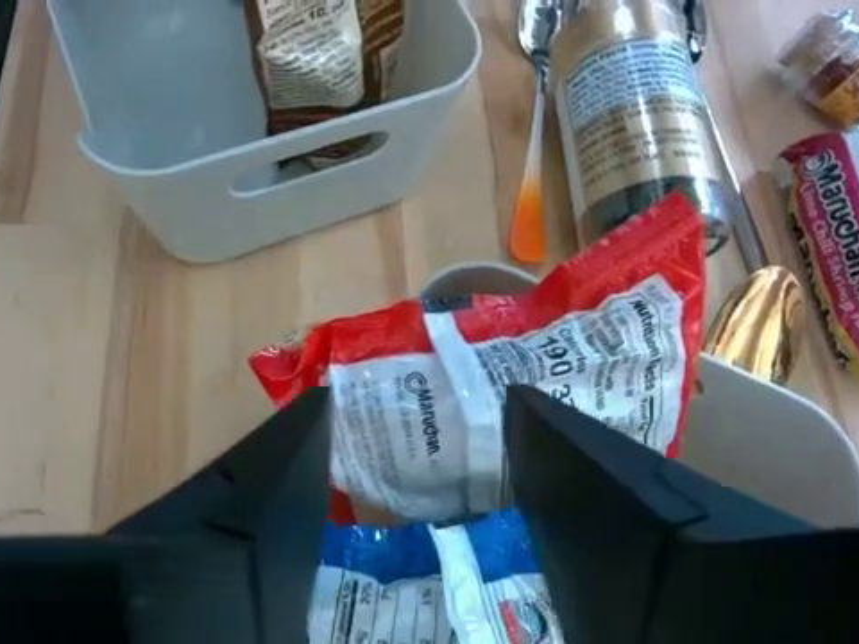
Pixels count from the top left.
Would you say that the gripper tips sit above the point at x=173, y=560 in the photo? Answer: yes
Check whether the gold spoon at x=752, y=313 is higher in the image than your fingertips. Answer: yes
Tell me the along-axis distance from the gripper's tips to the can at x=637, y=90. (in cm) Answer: about 15.6 centimetres
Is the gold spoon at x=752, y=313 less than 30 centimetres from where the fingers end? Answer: yes
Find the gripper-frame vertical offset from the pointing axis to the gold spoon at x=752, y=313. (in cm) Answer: down by 2.5 centimetres
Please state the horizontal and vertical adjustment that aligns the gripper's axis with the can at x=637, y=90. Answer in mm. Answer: right by 96 millimetres and up by 60 millimetres
